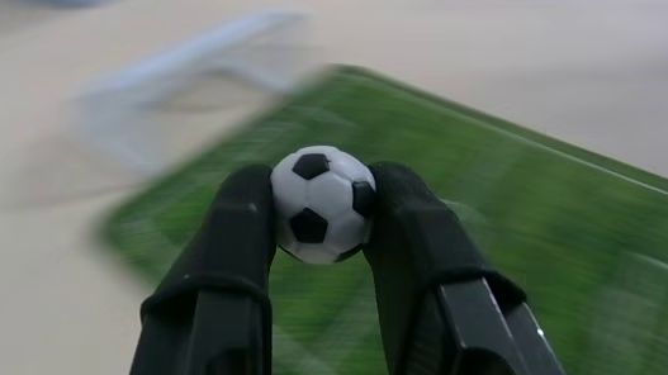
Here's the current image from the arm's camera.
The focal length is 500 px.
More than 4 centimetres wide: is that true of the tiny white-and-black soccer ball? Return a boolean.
False

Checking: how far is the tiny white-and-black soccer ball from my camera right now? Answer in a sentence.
The tiny white-and-black soccer ball appears at a camera distance of 8.7 centimetres.

